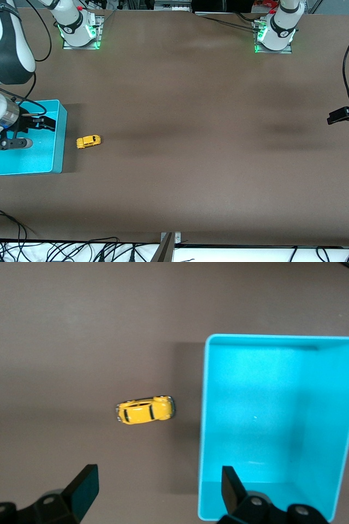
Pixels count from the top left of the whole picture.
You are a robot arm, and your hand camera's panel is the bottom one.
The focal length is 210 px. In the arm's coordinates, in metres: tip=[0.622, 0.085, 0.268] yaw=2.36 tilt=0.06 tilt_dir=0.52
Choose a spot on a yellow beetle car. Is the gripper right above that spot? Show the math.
Yellow beetle car: at (146, 411)
Where the gripper would land: (171, 401)
Error right in the picture ~ -0.047 m
Error up in the picture ~ -0.014 m
Picture right, in the arm's axes = (cos(yaw), sin(yaw)) = (cos(2.36), sin(2.36)) = (-0.710, 0.704)
Picture up, in the arm's axes = (-sin(yaw), cos(yaw)) = (-0.704, -0.710)
Move = error right * picture right + error up * picture up = -0.047 * (-0.710, 0.704) + (-0.014) * (-0.704, -0.710) = (0.043, -0.023) m
Target = tip + move = (0.622, 0.085) + (0.043, -0.023) = (0.665, 0.062) m
Length of the move = sqrt(0.043**2 + (-0.023)**2) = 0.049 m
Lined up (within 0.02 m)? 0.049 >= 0.02, so no
